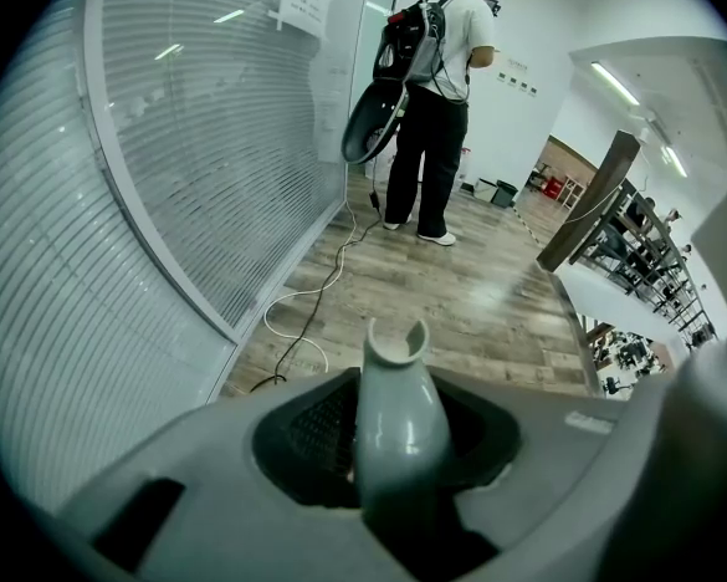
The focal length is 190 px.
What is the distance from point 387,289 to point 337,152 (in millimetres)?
1010

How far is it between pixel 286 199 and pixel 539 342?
5.394 feet

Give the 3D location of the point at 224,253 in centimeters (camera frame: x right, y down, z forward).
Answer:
(-49.5, -12.7, 57.9)

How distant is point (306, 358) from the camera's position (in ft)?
2.510

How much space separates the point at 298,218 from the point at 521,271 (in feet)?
5.575

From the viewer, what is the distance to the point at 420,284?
1062 millimetres

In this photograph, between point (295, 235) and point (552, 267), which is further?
point (552, 267)

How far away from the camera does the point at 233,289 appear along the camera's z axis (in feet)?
2.192

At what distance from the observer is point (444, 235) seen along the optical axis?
131.1 cm

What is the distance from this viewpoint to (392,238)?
131.0 cm

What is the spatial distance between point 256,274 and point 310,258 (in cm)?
38.6

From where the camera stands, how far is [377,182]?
1.953 metres

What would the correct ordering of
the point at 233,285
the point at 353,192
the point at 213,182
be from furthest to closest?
the point at 353,192 > the point at 233,285 > the point at 213,182

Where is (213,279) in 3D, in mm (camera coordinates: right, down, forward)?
(-520, -34, 559)

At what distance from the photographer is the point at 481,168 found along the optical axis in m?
1.890

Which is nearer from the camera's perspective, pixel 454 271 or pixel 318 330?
pixel 318 330

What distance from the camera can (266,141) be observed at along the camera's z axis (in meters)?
0.555
